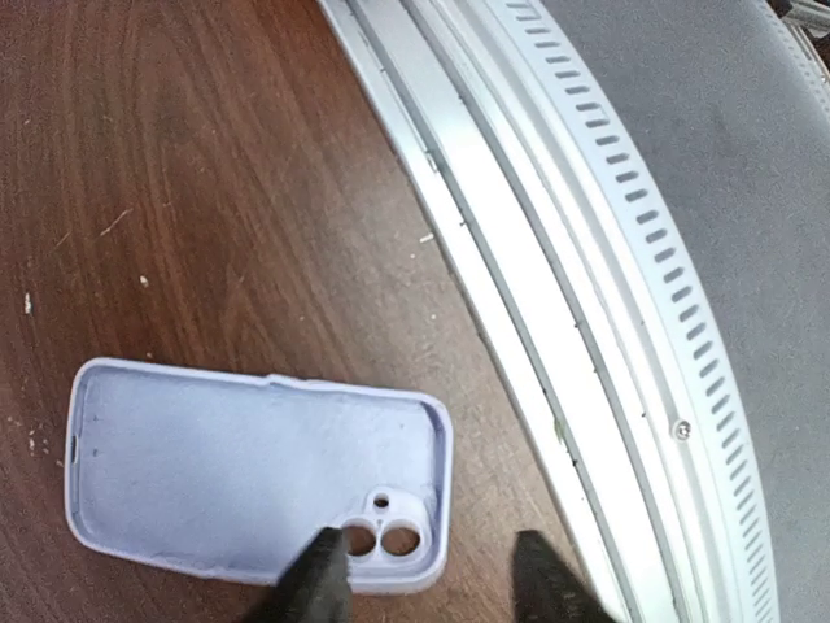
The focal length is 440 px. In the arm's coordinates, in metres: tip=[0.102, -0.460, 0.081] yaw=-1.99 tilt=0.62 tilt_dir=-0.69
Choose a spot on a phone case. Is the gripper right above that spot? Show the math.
Phone case: pixel (205, 474)
Going straight down, the gripper lands at: (396, 489)
Error right in the picture ≈ -0.076 m
Error up in the picture ≈ 0.003 m
Picture right, in the arm's axes = (cos(yaw), sin(yaw)) = (cos(-1.99), sin(-1.99)) = (-0.407, -0.913)
Picture up, in the arm's axes = (-sin(yaw), cos(yaw)) = (0.913, -0.407)
Move = error right × picture right + error up × picture up = -0.076 × (-0.407, -0.913) + 0.003 × (0.913, -0.407) = (0.034, 0.068) m
New position = tip + move = (0.102, -0.460) + (0.034, 0.068) = (0.136, -0.392) m
Distance to move = √(0.034² + 0.068²) = 0.076 m
Lined up (within 0.02 m)? 0.076 ≥ 0.02, so no
